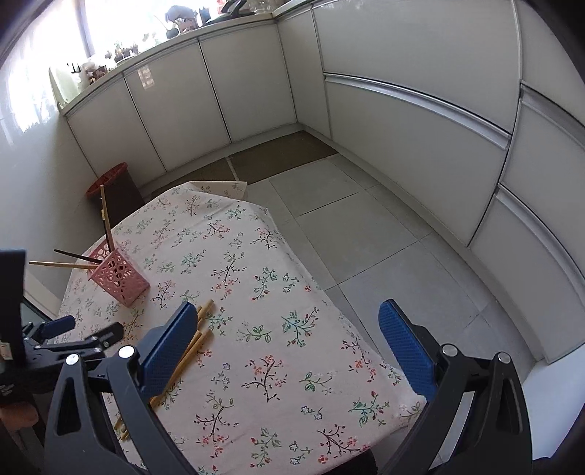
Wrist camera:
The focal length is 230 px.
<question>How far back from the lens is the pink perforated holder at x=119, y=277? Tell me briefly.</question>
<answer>The pink perforated holder at x=119, y=277 sits 0.294 m from the camera.</answer>
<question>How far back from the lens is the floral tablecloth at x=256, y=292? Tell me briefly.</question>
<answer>The floral tablecloth at x=256, y=292 sits 0.301 m from the camera.</answer>
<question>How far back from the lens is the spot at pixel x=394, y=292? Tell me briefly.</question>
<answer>The spot at pixel x=394, y=292 sits 0.527 m from the camera.</answer>
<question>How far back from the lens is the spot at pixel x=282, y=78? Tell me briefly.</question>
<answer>The spot at pixel x=282, y=78 sits 0.979 m from the camera.</answer>
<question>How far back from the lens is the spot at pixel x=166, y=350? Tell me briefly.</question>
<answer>The spot at pixel x=166, y=350 sits 0.073 m from the camera.</answer>
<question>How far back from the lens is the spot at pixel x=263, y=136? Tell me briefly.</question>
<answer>The spot at pixel x=263, y=136 sits 1.207 m from the camera.</answer>
